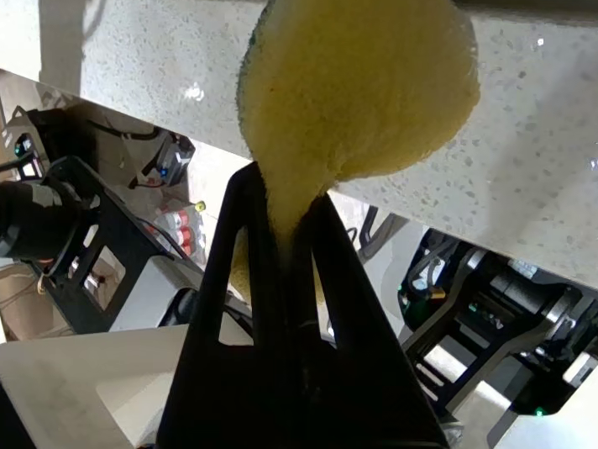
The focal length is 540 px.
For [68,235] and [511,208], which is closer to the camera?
[511,208]

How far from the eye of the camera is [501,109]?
9.09 inches

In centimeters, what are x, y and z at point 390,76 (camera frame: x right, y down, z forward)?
(1.8, -3.0, 11.1)

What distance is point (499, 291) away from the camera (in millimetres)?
975

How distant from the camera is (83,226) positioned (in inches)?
22.96

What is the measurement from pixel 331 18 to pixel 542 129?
14.5 centimetres

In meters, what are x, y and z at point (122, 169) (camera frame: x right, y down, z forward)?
(-0.693, -0.216, 2.042)

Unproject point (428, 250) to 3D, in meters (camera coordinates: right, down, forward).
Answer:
(0.234, 0.047, 1.045)

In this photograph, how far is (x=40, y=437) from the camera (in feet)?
0.83

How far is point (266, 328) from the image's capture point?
0.09 metres

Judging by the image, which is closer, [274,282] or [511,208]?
[274,282]

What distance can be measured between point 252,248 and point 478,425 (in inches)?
44.86

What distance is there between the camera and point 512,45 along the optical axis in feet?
0.72

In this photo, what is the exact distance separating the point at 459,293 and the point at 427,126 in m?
0.92

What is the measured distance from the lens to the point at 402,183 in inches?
10.94

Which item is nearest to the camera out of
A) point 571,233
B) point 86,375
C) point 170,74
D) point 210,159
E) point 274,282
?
point 274,282

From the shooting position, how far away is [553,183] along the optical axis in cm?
22.7

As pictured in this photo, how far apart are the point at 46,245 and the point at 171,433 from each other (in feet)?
1.83

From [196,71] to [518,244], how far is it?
0.744 ft

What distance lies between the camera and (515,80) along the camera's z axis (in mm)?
223

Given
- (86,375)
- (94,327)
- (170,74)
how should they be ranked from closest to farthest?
(86,375)
(170,74)
(94,327)

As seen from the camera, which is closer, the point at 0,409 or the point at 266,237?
the point at 266,237

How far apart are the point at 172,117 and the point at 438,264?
74.4cm
